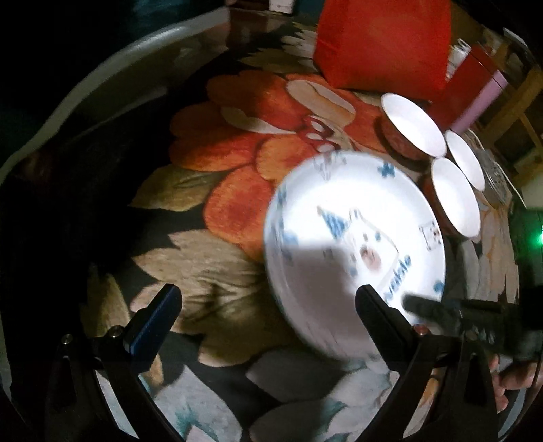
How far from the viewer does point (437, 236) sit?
0.166 metres

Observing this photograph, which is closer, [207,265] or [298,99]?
[207,265]

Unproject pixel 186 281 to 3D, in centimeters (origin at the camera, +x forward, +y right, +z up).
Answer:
(16.6, -7.2, -4.7)

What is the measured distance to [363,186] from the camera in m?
0.193

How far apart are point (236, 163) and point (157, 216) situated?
0.314ft

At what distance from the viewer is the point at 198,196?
0.191m

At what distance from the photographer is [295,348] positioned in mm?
157

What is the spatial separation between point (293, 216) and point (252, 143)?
10.1 centimetres

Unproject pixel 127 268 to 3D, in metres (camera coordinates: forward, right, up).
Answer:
(0.161, -0.135, -0.040)

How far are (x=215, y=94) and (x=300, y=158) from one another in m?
0.155

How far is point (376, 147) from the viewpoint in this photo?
24.1cm

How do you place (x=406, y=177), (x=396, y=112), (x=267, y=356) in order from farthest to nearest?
(x=396, y=112) → (x=406, y=177) → (x=267, y=356)

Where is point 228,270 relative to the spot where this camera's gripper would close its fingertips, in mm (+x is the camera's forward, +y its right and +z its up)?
(43, -36, -3)

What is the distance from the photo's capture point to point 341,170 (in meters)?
0.186

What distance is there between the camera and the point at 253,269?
0.577 ft

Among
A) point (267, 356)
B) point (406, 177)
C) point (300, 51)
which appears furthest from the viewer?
point (300, 51)

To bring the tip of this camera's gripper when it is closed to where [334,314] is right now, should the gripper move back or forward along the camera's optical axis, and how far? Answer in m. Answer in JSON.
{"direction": "forward", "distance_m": 0.022}

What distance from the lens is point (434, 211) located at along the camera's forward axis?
0.597 ft

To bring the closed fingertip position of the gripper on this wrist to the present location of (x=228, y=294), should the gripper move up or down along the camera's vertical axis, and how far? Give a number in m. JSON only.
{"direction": "down", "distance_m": 0.022}

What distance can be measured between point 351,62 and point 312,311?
1.087 ft

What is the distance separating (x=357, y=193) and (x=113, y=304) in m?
0.263

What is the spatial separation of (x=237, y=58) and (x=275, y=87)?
0.115 metres

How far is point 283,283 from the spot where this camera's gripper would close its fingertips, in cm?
1.5

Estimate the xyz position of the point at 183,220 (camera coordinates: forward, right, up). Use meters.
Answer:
(0.182, -0.081, 0.006)

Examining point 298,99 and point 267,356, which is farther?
point 298,99

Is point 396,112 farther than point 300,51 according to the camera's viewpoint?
No

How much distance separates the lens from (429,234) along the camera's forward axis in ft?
0.569
